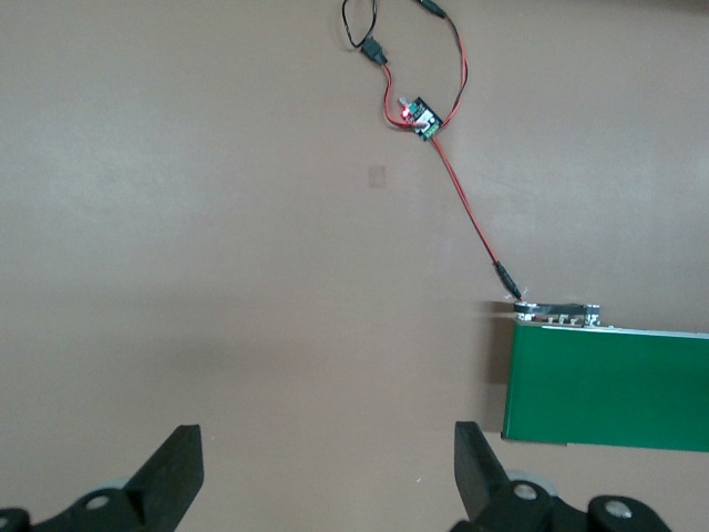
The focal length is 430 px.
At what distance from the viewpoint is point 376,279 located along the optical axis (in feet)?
1.95

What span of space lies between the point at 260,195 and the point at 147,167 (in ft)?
0.52

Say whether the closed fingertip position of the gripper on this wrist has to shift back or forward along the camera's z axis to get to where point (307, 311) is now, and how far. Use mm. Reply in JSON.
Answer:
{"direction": "forward", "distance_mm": 435}

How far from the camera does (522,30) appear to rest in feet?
1.85

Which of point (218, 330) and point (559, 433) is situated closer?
point (559, 433)

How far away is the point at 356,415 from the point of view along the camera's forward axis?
613 millimetres

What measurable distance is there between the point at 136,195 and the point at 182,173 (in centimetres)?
7.0

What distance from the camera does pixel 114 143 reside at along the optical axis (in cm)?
57.8

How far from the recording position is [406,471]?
0.62 m

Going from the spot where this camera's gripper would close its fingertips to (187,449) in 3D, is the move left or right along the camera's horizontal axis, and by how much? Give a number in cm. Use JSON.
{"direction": "left", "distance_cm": 4.5}

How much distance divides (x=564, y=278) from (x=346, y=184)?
0.33m

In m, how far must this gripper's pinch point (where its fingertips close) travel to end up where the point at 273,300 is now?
0.45

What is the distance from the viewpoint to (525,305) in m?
0.53

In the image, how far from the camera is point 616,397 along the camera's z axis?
0.54 meters

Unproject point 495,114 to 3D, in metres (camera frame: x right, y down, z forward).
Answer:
(0.185, -0.209, 0.574)

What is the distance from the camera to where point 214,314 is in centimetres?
59.9

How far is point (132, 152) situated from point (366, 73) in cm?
33.3

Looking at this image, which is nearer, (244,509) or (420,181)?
(420,181)

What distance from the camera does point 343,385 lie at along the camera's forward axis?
60.9 centimetres

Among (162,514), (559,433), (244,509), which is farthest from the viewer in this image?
(244,509)

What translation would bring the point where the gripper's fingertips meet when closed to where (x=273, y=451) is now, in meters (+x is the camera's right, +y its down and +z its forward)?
(-0.112, 0.199, 0.453)

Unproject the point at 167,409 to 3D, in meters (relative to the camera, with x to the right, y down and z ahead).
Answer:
(-0.272, 0.199, 0.611)

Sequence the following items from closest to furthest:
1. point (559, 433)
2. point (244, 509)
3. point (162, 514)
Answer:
point (162, 514) → point (559, 433) → point (244, 509)

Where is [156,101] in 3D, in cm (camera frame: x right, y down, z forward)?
(-27.1, -22.8, 57.3)

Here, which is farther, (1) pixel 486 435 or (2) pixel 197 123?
(1) pixel 486 435

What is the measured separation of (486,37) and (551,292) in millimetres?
355

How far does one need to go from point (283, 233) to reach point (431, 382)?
0.30 m
